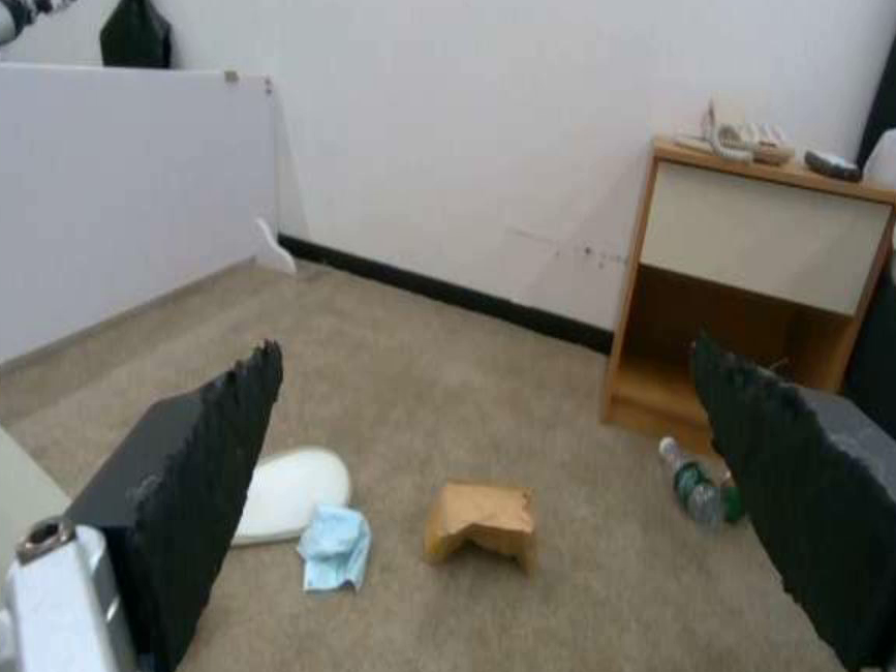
How about the light-blue cloth, does it exceed 0.21 m across?
Answer:
no
Between the white slipper and the light-blue cloth, how far is it (m)? Number only.
Answer:
0.11
camera to the white slipper distance pls
Report lengths in m. Number only.
Answer:
0.75
